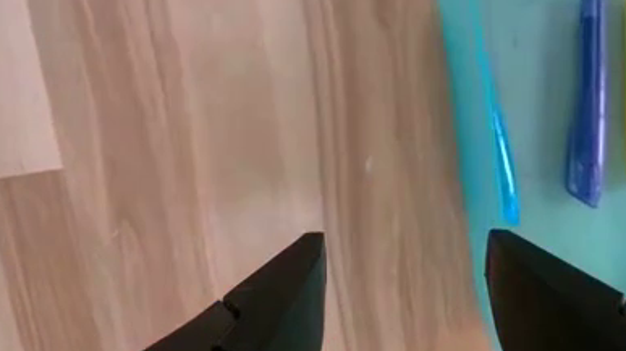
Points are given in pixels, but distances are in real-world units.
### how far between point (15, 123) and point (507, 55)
It comes to 19.7cm.

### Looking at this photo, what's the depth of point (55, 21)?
That's 20.9cm.

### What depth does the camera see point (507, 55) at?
Somewhere near 20.6cm.

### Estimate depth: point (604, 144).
About 20.1cm from the camera.

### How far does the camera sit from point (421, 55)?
It's 20.8cm away.

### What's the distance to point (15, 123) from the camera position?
Estimated at 21.6cm.

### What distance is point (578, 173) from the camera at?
Estimated at 20.7cm.

